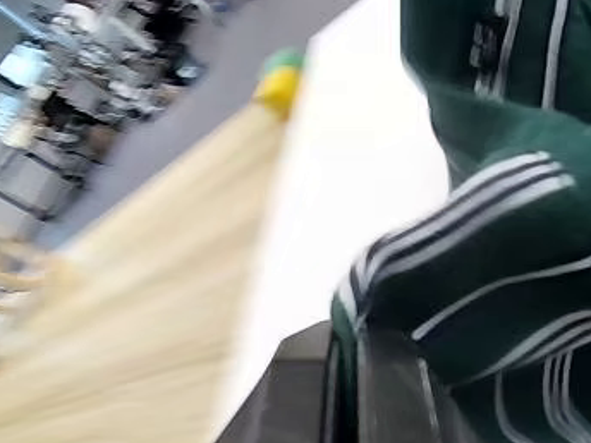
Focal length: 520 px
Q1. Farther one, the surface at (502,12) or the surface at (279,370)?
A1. The surface at (502,12)

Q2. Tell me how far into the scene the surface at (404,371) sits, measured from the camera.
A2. Approx. 6.9 centimetres

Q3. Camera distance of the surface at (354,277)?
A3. Approx. 8.8 centimetres

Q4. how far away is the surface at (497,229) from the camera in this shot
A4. Approx. 8.3 centimetres

